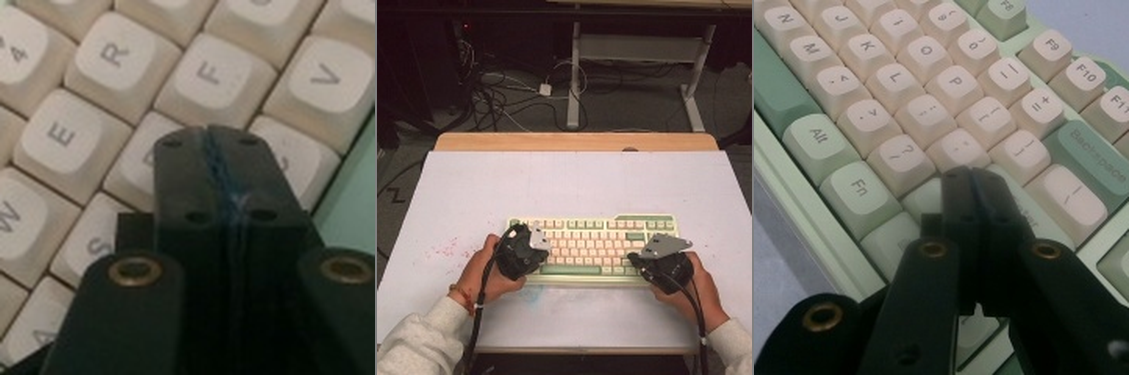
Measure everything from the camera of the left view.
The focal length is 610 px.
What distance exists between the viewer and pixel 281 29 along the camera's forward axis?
115mm

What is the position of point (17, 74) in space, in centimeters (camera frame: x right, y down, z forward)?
(-3.3, -2.2, 11.7)

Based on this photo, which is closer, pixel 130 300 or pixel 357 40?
pixel 130 300

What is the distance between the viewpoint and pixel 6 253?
4.31 inches

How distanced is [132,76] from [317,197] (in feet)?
0.135

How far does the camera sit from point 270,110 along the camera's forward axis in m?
0.114

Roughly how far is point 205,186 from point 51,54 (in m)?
0.048

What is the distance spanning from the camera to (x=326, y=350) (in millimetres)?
70

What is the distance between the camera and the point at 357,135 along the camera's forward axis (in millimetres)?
114

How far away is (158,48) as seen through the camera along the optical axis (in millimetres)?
117

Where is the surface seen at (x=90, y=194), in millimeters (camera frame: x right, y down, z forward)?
(-18, 1, 115)

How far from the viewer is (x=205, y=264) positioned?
3.26 inches

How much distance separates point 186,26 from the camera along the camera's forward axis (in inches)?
4.71

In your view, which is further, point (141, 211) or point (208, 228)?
point (141, 211)

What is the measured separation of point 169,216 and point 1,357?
47 mm

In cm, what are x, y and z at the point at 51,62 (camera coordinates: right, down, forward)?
(-2.7, -2.4, 11.9)

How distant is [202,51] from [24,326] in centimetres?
6.0

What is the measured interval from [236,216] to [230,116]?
34mm

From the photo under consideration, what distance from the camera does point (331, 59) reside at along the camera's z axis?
0.112m

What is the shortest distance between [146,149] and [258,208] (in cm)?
3.4
